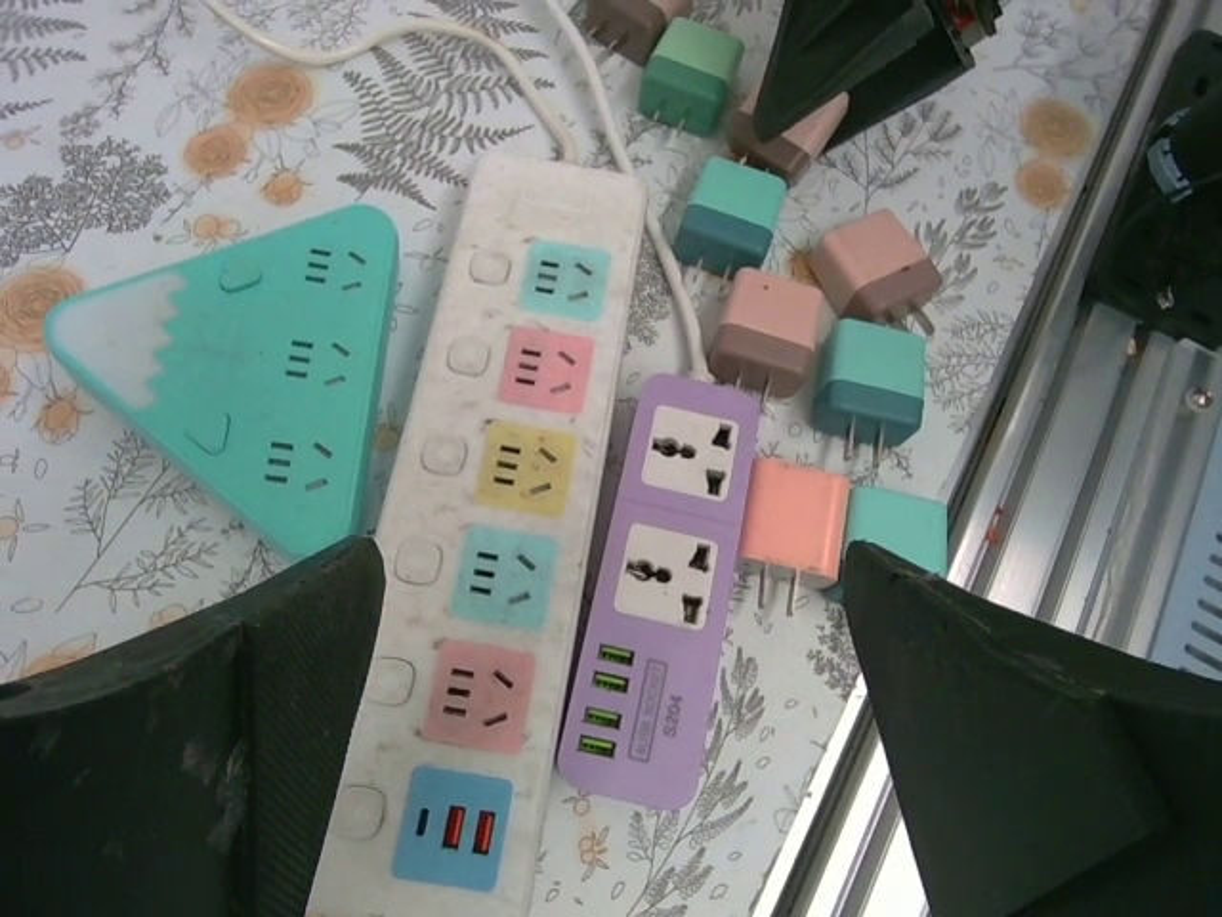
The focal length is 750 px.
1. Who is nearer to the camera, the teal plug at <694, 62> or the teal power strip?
the teal power strip
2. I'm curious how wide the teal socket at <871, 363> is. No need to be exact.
4cm
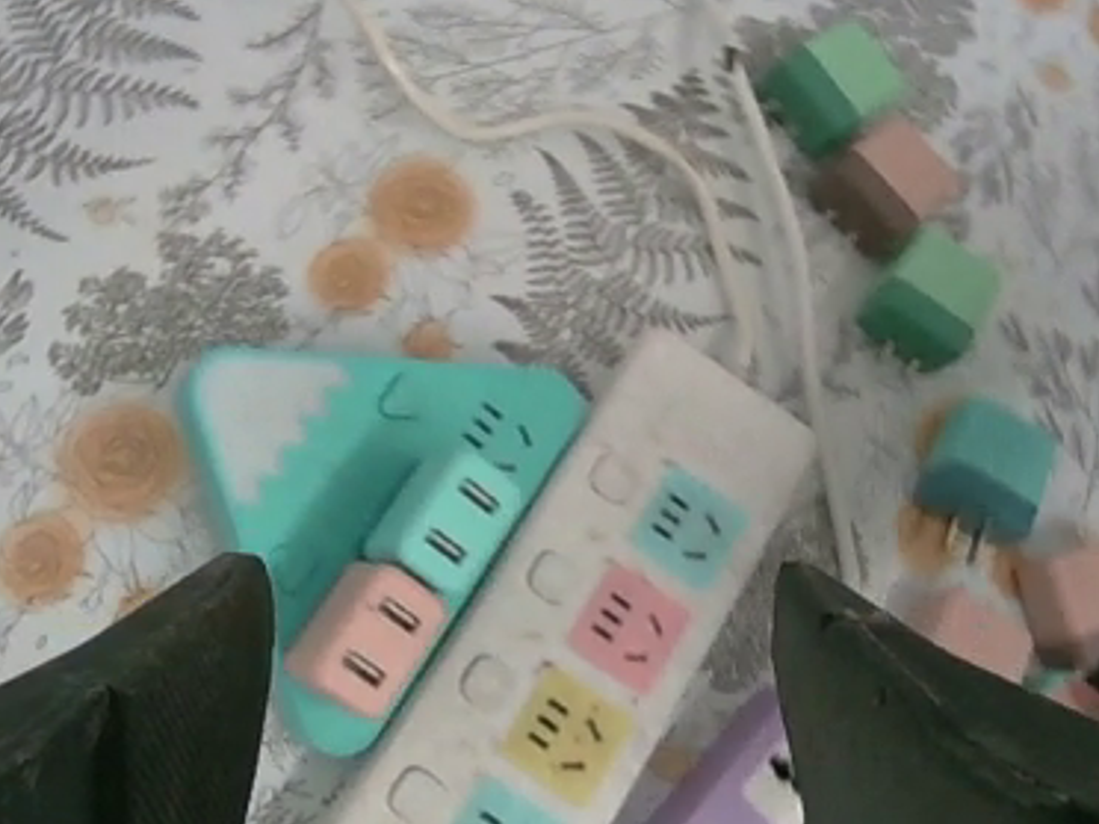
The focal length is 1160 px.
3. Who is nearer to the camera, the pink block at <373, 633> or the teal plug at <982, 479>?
the pink block
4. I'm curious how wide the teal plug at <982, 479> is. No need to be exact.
5cm
